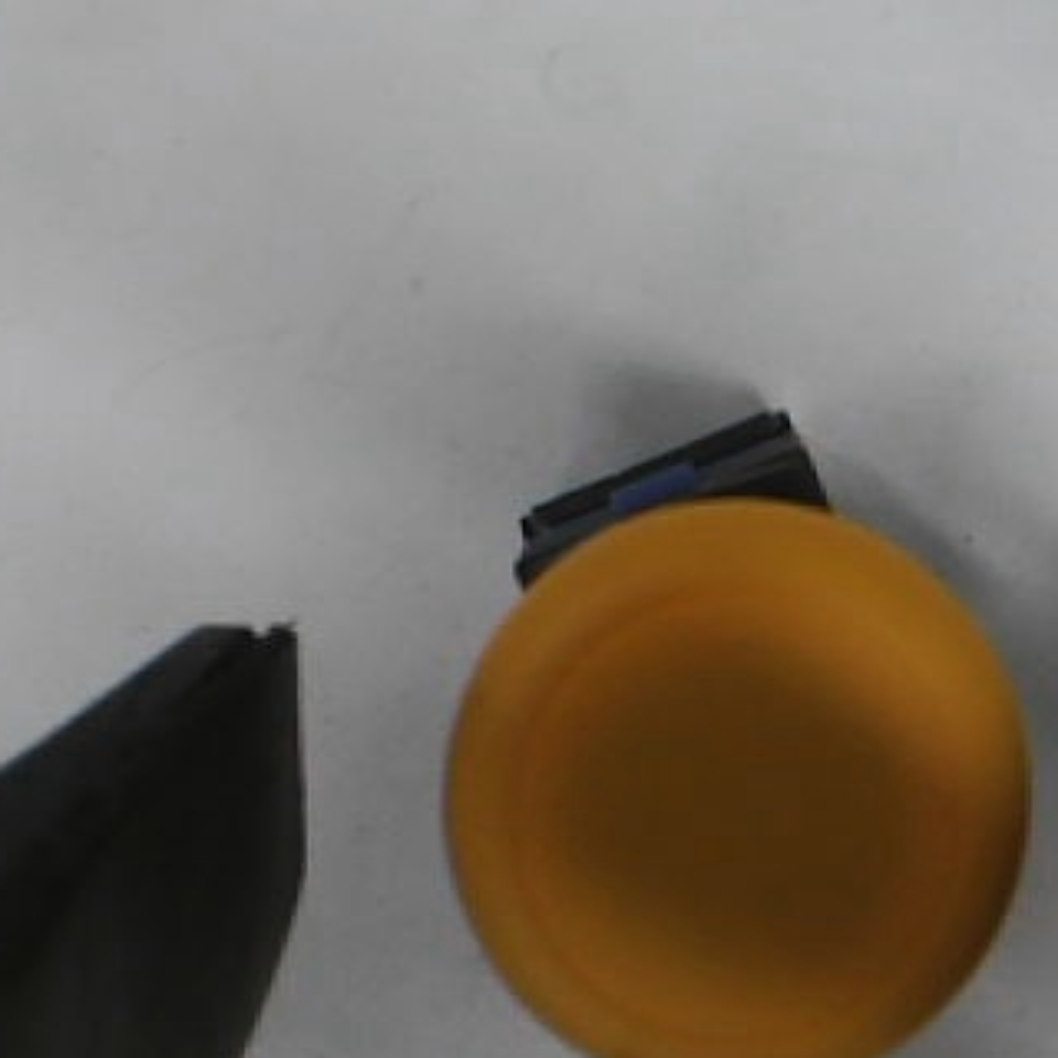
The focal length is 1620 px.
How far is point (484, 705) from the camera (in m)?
0.107
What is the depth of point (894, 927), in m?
0.105
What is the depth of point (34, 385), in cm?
18.0
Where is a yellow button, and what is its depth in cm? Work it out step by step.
Position in the image: (735, 778)
Edges: (454, 739), (1018, 852)
Apparent span = sqrt((1018 - 454)**2 + (852 - 739)**2) = 575 px
True span ~ 3.8 cm
Distance from the camera = focal length * true span / apparent span = 1620 * 3.8 / 575 = 10.7 cm
